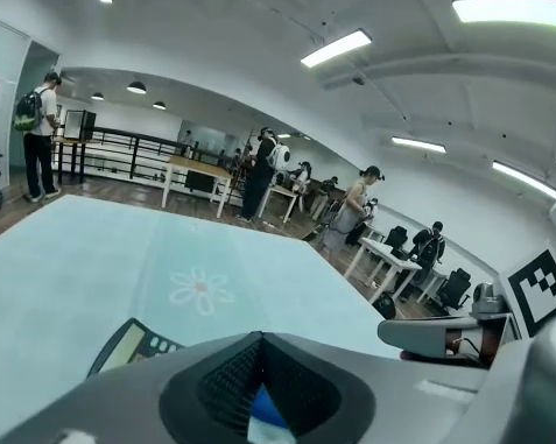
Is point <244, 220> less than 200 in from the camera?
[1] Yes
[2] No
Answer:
1
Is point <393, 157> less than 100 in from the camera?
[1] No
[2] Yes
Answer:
1
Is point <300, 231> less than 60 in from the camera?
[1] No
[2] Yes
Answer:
1
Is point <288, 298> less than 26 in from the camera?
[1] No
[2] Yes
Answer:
2
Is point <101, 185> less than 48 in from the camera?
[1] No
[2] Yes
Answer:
1
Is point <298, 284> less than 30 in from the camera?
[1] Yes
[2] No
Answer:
1
